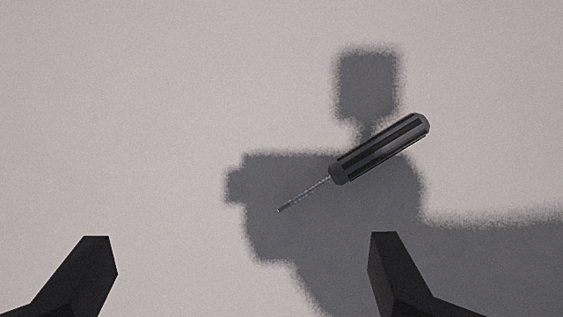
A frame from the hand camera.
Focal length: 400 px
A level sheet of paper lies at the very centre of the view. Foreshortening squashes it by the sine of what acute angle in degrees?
roughly 87°

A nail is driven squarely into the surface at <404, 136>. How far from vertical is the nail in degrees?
roughly 7°

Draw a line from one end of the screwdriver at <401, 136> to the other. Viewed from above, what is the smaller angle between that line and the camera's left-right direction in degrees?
roughly 32°

